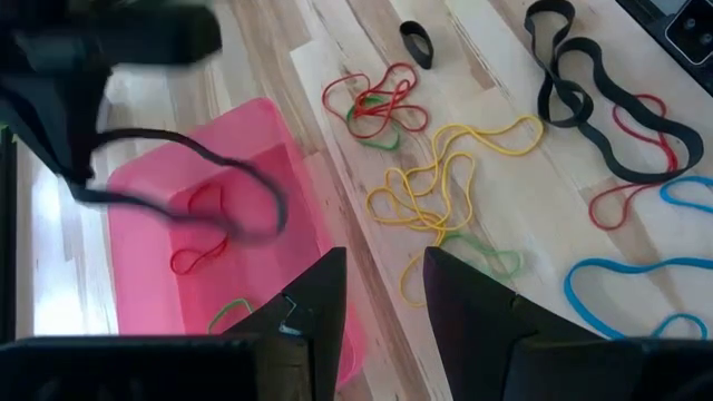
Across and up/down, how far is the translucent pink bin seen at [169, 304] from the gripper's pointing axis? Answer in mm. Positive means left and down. [+201, +162]
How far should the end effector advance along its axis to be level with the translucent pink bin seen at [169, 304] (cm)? 20.6
